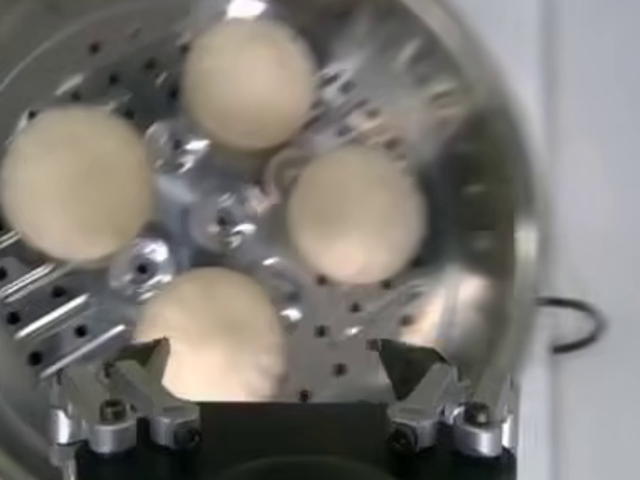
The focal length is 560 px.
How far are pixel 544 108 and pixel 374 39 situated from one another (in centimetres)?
32.6

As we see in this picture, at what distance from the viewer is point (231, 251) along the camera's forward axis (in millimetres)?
304

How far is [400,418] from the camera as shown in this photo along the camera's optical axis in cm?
15.6

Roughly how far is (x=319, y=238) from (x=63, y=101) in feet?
0.53

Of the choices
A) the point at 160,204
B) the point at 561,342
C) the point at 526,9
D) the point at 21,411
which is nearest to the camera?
the point at 21,411

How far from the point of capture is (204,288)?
0.26 meters

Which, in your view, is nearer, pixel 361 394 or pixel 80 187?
pixel 80 187

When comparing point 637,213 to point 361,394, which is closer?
point 361,394

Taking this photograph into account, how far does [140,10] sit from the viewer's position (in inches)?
12.54

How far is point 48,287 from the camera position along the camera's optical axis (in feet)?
0.88

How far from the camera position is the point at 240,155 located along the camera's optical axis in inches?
12.50

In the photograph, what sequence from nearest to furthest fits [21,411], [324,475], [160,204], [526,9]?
[324,475] < [21,411] < [160,204] < [526,9]

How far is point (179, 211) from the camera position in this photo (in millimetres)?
299

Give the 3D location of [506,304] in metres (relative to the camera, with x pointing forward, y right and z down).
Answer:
(0.278, 0.087, 0.030)

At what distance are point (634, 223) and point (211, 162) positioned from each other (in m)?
0.45

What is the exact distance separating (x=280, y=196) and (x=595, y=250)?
367 millimetres

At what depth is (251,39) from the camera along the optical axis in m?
0.29

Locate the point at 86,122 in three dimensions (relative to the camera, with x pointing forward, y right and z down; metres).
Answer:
(0.260, -0.114, -0.058)

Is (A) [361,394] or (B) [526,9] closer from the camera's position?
(A) [361,394]

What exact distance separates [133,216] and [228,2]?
15.2cm

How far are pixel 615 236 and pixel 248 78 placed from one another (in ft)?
1.40

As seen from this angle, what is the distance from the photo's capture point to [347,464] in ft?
0.46

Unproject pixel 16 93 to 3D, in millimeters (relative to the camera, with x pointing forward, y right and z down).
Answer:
(284, -166, -80)
